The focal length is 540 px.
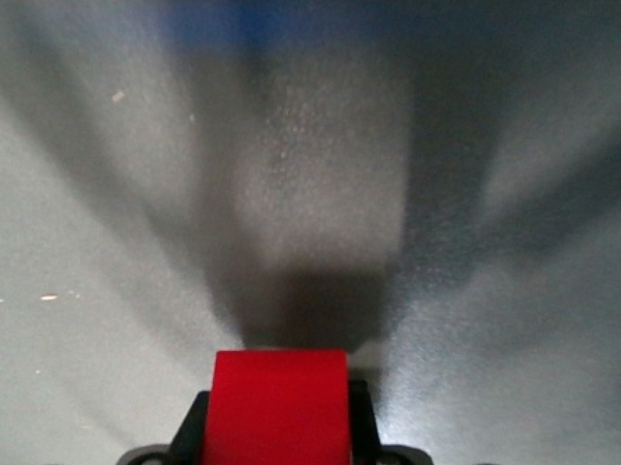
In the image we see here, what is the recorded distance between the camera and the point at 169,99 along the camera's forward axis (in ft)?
0.294

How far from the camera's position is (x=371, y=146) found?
0.318 feet

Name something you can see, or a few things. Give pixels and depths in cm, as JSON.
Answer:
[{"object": "red cube", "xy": [277, 433], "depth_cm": 12.4}]

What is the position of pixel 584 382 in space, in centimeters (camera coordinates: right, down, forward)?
(9.0, 4.9, 17.6)

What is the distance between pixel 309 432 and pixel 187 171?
0.066 m

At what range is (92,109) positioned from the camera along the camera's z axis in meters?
0.091

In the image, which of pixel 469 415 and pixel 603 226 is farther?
pixel 469 415

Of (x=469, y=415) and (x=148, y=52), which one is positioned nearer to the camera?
(x=148, y=52)

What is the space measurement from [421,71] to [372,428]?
3.53 inches

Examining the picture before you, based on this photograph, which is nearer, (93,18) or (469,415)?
(93,18)

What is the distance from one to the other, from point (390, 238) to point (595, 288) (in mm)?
55

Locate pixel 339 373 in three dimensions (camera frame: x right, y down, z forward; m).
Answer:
(0.007, 0.036, 0.136)

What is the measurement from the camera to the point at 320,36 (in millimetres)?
81

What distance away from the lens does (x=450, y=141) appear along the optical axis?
0.096 metres

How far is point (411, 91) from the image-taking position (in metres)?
0.088

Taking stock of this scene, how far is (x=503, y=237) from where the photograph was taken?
0.116 meters

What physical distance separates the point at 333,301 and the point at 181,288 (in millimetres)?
39

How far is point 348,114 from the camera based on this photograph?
9.1 centimetres
